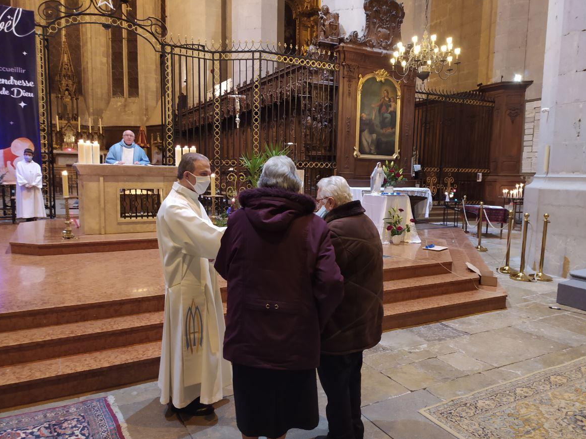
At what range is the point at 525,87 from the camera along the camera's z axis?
45.6ft

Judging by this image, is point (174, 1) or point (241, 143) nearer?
point (241, 143)

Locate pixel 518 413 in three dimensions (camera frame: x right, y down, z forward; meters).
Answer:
(1.60, 1.38, 2.89)

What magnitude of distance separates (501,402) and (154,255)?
4506 mm

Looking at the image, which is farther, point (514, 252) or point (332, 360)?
point (514, 252)

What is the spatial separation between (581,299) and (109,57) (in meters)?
19.8

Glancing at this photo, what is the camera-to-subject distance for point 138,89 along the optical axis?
60.7 ft

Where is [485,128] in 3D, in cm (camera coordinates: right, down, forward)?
(693, -327, 1457)

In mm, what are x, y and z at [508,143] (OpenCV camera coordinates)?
(7564, -2680, 14197)

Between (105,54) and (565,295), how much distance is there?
64.2 feet

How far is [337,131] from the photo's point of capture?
10.5m

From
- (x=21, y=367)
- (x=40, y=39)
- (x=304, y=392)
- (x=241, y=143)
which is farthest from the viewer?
(x=241, y=143)

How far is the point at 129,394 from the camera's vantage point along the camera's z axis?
304 cm

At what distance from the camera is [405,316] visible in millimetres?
4654

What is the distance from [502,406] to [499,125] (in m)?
13.5

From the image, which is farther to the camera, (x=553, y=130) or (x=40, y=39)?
(x=40, y=39)

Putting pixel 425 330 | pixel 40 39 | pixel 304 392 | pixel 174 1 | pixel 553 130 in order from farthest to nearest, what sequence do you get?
pixel 174 1 → pixel 40 39 → pixel 553 130 → pixel 425 330 → pixel 304 392

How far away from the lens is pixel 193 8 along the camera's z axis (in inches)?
598

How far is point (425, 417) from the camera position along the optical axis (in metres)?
2.82

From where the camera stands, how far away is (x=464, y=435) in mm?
2623

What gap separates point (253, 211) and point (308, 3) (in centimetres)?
1993

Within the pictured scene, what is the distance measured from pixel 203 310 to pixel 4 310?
1.92 m

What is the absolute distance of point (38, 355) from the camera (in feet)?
10.4
